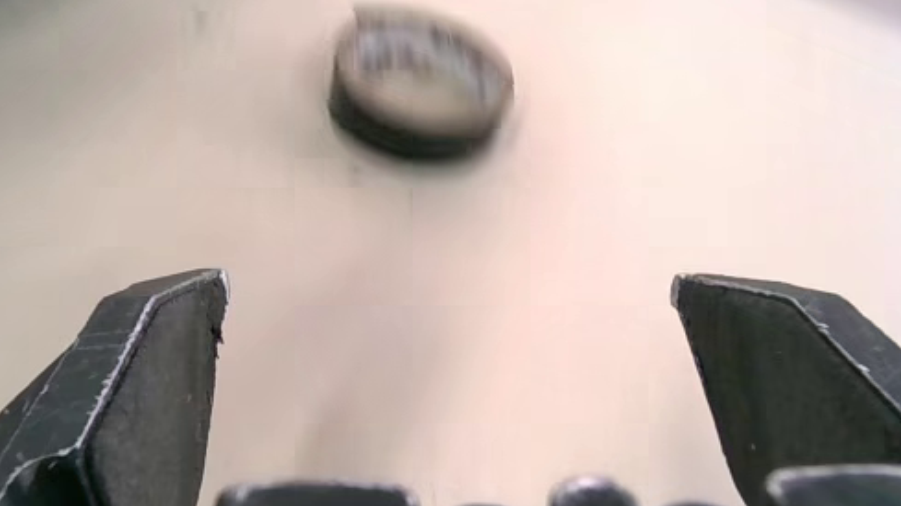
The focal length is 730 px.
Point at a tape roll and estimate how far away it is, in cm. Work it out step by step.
Location: (417, 80)
Edges: (333, 63), (508, 107)
Span in pixels = √((508 − 333)² + (107 − 63)²) = 180 px
Real span ≈ 5.1 cm
Depth = focal length × real span ÷ span in pixels = 730 × 5.1 ÷ 180 = 20.7 cm
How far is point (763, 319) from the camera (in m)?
0.083
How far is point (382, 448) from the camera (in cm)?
14.4
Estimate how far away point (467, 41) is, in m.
0.220
